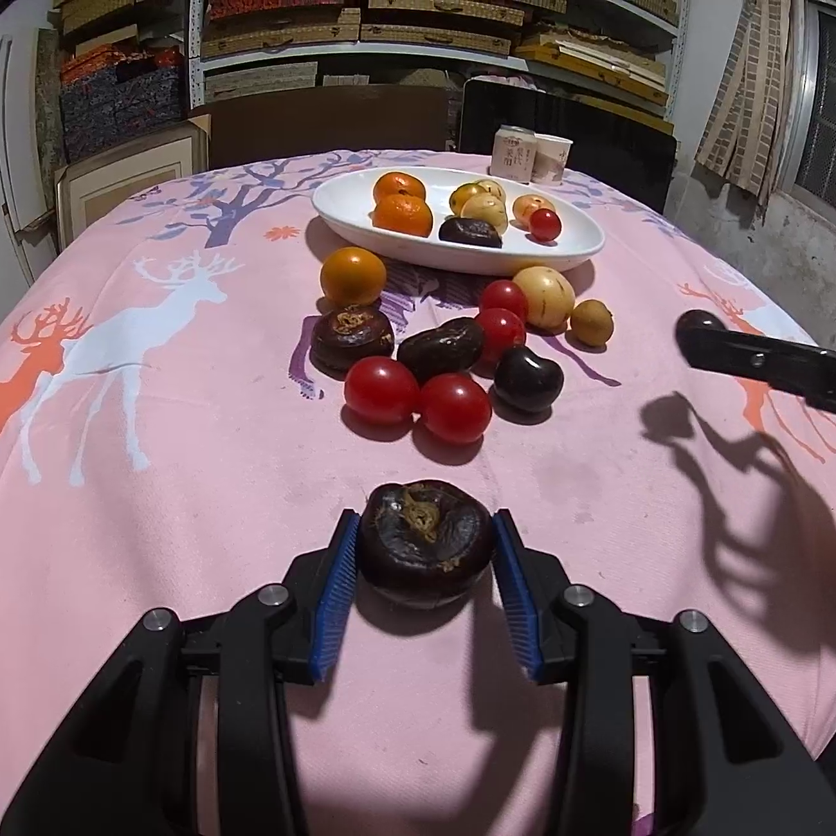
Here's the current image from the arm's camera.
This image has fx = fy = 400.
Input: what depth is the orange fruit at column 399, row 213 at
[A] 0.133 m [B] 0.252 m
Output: B
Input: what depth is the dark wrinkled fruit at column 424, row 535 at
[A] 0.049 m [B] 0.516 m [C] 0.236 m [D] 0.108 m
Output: D
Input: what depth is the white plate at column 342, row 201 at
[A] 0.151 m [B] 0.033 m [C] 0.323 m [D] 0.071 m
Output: C
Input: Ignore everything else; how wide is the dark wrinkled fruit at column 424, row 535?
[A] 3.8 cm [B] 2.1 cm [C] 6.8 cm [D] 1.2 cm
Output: A
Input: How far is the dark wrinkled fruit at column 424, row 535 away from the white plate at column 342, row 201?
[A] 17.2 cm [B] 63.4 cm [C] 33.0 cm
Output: C
